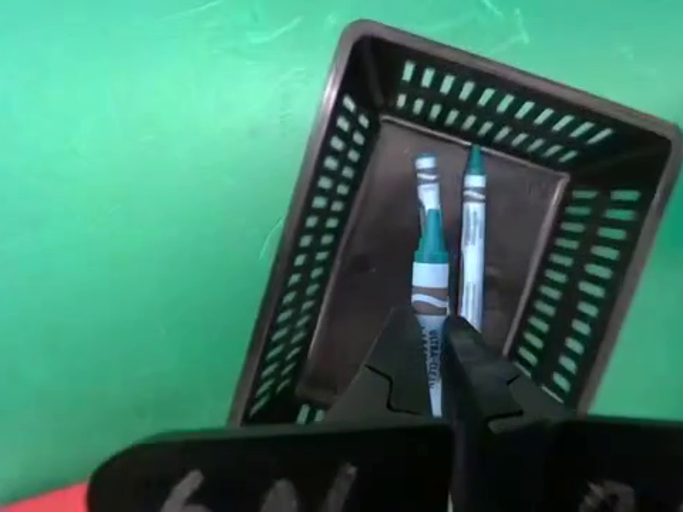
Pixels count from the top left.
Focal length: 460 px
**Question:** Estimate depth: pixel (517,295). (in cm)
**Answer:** 19.1 centimetres.

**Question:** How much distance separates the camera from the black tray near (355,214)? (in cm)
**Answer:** 19.5 centimetres.

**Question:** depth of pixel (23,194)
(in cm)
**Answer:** 20.8 centimetres.

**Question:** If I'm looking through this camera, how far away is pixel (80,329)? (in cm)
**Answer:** 21.0 centimetres.

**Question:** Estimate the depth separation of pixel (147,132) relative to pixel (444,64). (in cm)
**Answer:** 6.1 centimetres.

